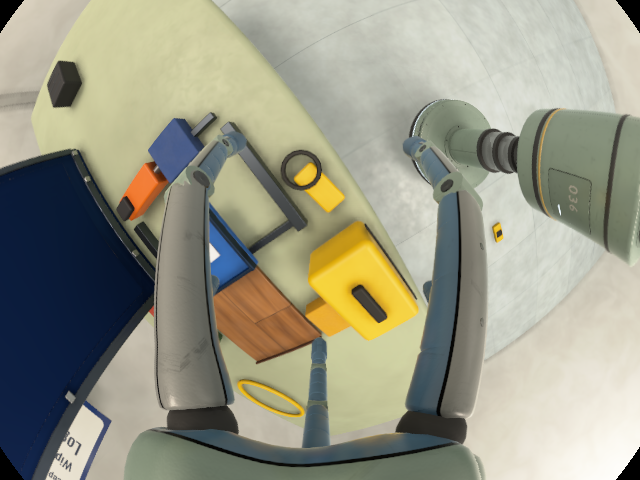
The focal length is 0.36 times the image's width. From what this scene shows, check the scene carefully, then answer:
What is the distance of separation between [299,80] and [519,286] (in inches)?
89.91

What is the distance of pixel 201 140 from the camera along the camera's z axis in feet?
1.342

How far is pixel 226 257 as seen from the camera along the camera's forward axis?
0.444 m

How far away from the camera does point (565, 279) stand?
4.787ft

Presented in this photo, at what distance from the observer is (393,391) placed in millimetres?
772

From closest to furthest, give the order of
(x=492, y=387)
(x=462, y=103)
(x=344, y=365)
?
(x=344, y=365) → (x=462, y=103) → (x=492, y=387)

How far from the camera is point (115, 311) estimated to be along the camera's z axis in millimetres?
358

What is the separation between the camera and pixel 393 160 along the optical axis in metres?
1.116

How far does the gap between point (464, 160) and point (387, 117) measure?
473 mm

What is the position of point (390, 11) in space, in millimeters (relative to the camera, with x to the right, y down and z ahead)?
(380, -1232, 755)

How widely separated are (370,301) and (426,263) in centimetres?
113.8

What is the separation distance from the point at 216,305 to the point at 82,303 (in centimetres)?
36.0

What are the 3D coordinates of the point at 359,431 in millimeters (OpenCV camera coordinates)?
(480, 2328, 2082)

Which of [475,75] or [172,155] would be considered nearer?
[172,155]

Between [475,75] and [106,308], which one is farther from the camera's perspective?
[475,75]

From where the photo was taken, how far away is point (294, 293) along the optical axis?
559 mm

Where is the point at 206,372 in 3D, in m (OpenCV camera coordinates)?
(-0.021, 0.025, 0.034)

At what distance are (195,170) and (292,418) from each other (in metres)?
1.232

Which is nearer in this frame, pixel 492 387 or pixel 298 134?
pixel 298 134

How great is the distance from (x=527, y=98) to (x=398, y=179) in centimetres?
118.1

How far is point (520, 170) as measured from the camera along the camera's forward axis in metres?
0.388

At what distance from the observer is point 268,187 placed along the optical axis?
0.423m

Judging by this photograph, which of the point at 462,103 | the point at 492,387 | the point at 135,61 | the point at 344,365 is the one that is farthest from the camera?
the point at 492,387
